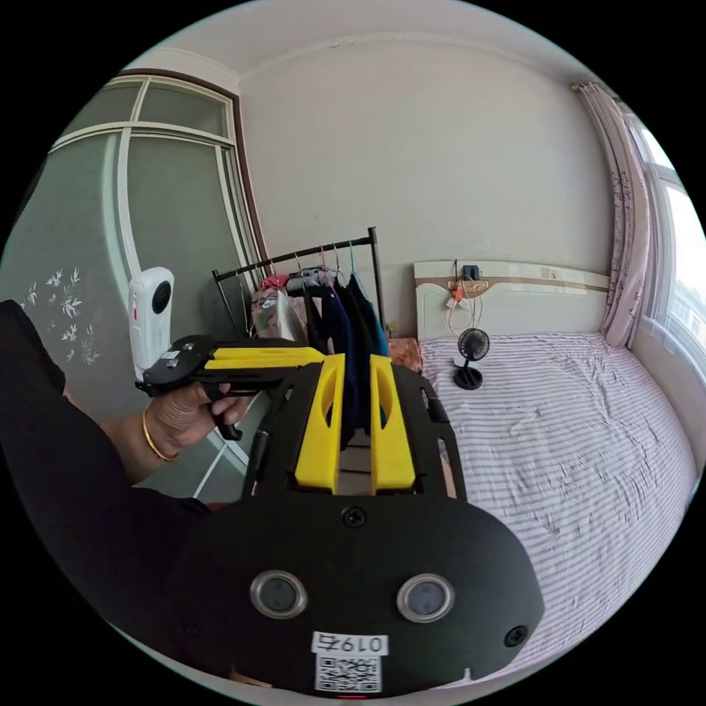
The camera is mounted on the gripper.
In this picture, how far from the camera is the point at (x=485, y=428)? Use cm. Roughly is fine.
78
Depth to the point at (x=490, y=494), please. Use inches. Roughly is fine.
21
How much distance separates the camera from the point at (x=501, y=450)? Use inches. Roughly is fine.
26
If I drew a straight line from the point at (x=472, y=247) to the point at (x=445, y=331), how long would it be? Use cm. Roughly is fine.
61
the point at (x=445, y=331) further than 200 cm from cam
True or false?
False.
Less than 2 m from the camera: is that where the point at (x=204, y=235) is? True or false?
True.
